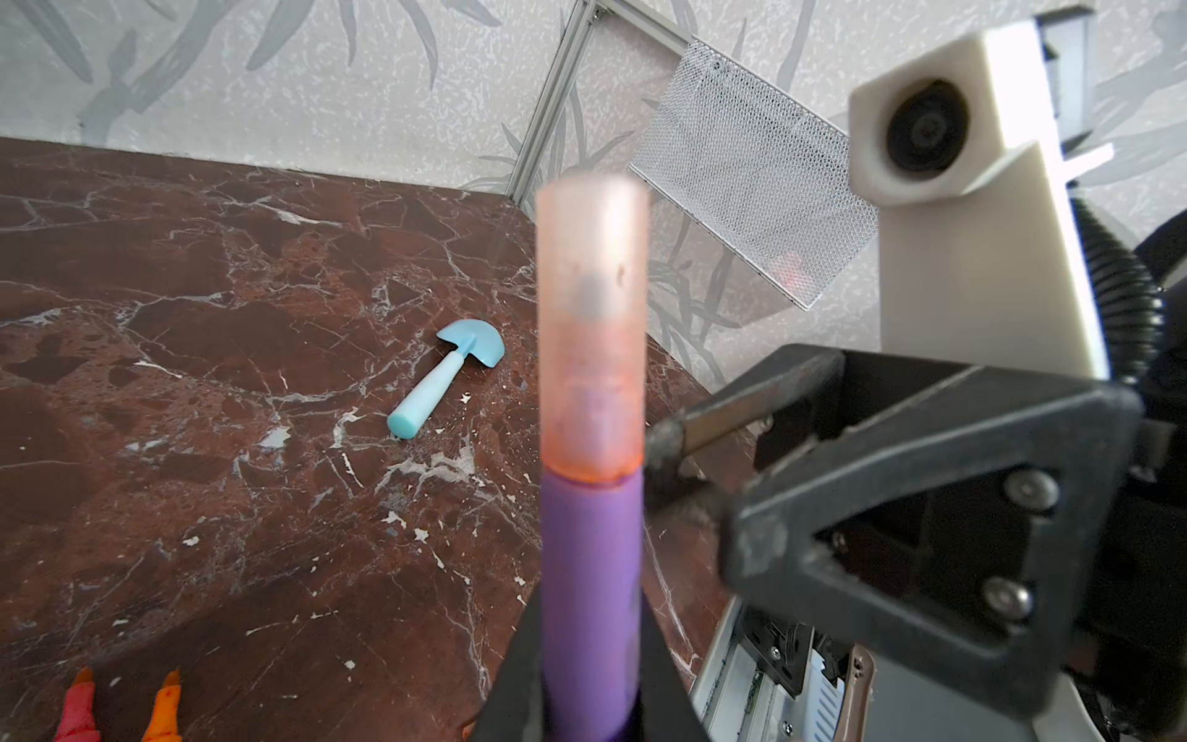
[request] How far does the light-blue toy shovel at pixel x=476, y=338 sit from the pale pinkish pen cap at pixel x=591, y=209?
(A) 43 cm
(B) 23 cm
[reply] (A)
[request] Say the depth of the light-blue toy shovel.
(A) 46 cm
(B) 27 cm
[reply] (A)
